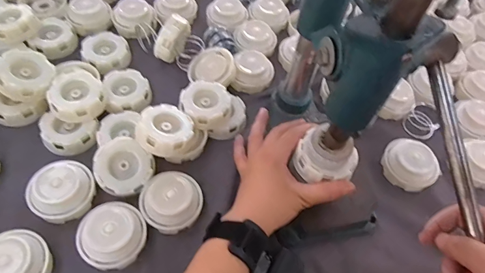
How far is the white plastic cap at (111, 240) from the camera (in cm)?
36.9
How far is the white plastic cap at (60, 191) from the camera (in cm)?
39.0
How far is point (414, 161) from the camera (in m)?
0.432
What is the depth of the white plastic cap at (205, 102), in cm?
45.5
